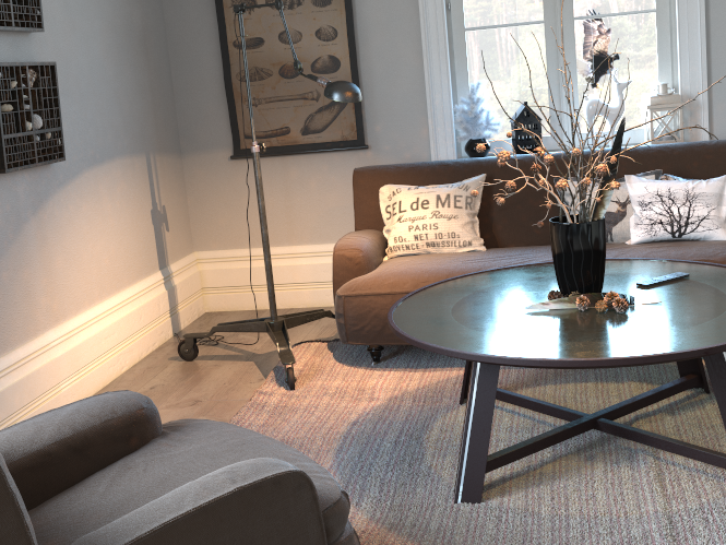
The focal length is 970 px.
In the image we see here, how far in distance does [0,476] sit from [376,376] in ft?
8.70

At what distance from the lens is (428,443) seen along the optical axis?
10.9ft

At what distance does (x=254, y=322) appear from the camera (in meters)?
4.47

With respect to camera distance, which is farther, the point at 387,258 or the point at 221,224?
the point at 221,224

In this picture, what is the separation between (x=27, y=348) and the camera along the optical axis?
3.84 m

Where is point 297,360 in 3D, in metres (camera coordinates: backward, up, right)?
(-4.34, -0.39, -0.29)

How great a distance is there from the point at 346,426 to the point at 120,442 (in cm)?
131

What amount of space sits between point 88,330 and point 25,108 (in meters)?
1.04

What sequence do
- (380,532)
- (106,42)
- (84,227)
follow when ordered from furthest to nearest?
(106,42) → (84,227) → (380,532)

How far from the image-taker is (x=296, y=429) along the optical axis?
352 cm

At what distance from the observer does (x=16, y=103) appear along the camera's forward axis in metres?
3.74

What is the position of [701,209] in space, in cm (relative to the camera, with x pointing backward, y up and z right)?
(-413, 27, 145)

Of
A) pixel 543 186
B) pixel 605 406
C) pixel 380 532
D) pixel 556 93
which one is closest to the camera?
pixel 380 532

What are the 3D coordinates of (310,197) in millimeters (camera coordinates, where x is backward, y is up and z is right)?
(-5433, 424, -294)

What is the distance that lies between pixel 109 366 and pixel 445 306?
1.90 meters

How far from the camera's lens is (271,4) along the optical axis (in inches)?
158

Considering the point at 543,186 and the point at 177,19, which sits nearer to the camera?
the point at 543,186

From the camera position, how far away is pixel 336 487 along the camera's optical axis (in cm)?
205

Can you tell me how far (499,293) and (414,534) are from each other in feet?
3.23

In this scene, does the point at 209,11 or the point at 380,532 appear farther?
the point at 209,11

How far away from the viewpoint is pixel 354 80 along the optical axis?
17.1 ft

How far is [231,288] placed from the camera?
560 centimetres

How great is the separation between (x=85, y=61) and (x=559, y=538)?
307 centimetres
